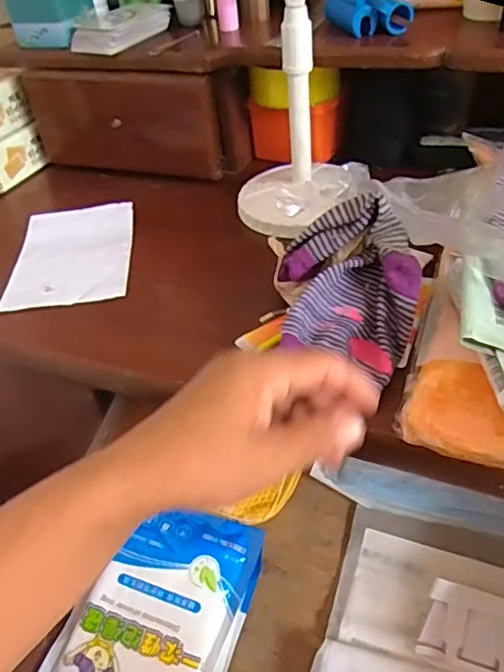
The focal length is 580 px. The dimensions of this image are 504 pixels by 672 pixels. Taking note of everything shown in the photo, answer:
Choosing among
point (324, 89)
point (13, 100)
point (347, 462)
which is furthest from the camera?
point (13, 100)

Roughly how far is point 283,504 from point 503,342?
0.815 ft

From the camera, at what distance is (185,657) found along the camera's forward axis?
42.0cm

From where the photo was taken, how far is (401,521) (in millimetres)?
486

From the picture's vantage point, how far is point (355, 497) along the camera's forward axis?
488 mm

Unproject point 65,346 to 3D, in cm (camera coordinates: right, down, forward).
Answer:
(-14.9, 0.9, 46.5)

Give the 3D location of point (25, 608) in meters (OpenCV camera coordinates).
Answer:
(-0.098, 0.118, 0.253)

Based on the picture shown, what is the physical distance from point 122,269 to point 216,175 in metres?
0.16

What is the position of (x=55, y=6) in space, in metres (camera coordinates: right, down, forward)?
(-0.187, -0.314, 0.551)

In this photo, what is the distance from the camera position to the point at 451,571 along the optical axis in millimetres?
448

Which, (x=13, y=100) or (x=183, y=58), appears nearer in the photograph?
(x=183, y=58)

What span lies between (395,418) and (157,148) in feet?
1.26

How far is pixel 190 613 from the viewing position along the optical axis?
43.5 centimetres

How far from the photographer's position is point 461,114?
616 millimetres

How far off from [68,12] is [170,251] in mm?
265

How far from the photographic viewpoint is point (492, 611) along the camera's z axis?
415 millimetres

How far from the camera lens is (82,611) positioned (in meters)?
0.44

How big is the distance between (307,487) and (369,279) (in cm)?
19.8

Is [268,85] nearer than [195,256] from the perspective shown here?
No

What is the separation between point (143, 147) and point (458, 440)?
0.43 m

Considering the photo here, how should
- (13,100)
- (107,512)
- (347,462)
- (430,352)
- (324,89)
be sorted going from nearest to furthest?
(107,512), (430,352), (347,462), (324,89), (13,100)

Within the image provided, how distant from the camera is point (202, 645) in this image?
423 mm

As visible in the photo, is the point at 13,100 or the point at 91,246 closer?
the point at 91,246
